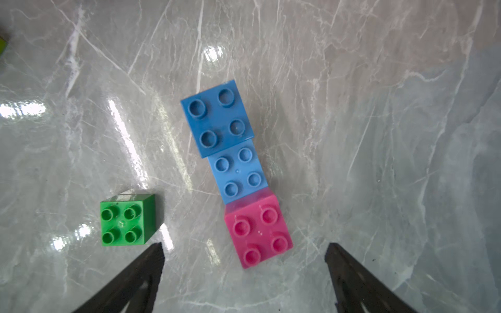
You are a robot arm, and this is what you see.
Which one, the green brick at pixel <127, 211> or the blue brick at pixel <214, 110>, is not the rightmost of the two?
The green brick
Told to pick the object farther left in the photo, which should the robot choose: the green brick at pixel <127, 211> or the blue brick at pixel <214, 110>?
The green brick
